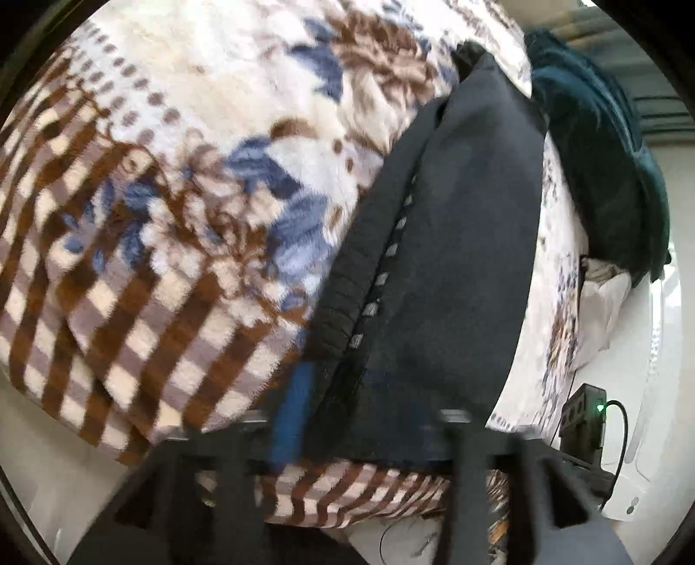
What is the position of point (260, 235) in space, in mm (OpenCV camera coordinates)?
(-51, -33, 142)

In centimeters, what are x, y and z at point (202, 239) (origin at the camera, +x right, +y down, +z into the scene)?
(-7.9, -2.9, 12.5)

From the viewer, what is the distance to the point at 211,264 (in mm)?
129

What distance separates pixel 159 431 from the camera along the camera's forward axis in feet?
0.359

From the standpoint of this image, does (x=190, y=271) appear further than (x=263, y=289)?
No

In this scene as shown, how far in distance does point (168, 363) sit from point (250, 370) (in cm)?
4.9

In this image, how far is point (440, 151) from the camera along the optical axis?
0.206m

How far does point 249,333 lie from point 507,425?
0.398m

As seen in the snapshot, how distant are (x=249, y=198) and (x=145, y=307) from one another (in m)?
0.084

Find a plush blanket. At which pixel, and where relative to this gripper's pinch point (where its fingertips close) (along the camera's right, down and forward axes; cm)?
(183, 183), offset (-9.1, -9.5, -1.5)

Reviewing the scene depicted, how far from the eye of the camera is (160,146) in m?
0.104

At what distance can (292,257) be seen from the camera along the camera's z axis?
0.153 metres

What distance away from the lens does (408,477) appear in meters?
0.211

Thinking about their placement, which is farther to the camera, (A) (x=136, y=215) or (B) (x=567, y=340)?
(B) (x=567, y=340)

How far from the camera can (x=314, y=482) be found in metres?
0.162

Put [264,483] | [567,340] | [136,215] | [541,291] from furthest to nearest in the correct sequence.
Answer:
[567,340]
[541,291]
[264,483]
[136,215]

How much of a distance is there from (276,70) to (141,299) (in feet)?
0.575

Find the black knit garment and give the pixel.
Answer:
(456,244)

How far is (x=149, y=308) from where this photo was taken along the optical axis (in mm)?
110
